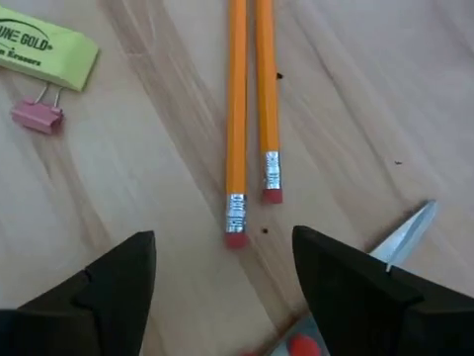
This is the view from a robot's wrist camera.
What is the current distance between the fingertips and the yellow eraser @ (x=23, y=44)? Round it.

4 inches

